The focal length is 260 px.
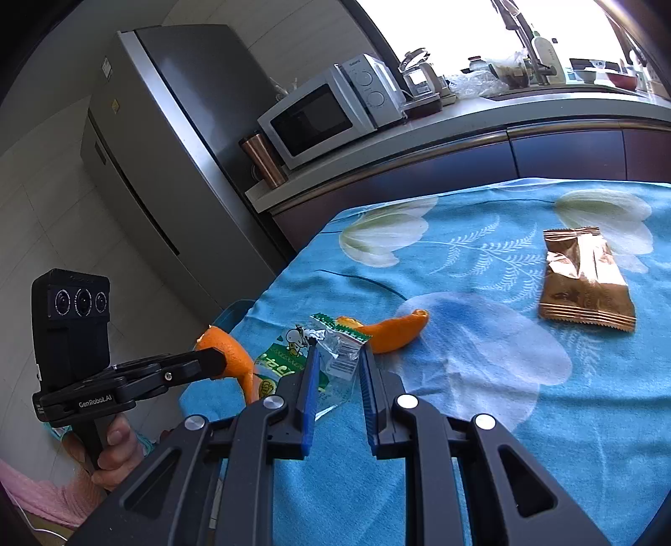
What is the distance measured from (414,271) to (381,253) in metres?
0.07

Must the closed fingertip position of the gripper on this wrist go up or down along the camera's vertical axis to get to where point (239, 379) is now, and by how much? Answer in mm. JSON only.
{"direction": "down", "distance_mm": 24}

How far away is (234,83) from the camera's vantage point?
0.73m

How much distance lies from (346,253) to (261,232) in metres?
0.55

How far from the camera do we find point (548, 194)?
0.21 meters

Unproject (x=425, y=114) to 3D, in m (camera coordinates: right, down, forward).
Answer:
(0.260, -0.521, 0.599)

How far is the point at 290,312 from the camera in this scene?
0.32 metres

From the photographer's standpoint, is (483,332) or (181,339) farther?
(181,339)

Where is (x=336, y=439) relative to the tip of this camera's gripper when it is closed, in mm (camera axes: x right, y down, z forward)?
(-2, 68, 32)

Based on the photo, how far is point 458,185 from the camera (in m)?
0.51

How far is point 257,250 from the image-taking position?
801 millimetres

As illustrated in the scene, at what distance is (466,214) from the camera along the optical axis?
27.6 centimetres

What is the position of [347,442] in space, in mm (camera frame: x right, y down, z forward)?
(7, 104, 157)

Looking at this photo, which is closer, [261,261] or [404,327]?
[404,327]

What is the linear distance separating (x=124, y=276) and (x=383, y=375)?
1.60 meters

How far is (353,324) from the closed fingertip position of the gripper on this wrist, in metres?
0.09

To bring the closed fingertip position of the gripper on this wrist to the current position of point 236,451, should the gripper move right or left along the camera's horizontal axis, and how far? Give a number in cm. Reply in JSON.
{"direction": "left", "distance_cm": 2.8}

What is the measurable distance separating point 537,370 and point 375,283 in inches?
7.16

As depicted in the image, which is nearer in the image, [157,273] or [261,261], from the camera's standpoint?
[261,261]

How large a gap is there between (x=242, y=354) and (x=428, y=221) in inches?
10.66

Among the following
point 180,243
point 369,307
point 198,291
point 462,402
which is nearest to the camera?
point 462,402

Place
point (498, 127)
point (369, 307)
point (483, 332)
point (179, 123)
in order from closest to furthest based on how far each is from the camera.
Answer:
point (483, 332), point (369, 307), point (498, 127), point (179, 123)

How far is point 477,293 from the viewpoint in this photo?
0.19m

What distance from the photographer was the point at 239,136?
0.76m

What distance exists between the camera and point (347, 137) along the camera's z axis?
69.1 cm

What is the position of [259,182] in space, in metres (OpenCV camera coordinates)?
(-0.261, -0.362, 0.781)

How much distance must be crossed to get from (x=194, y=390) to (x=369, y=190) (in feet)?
1.88
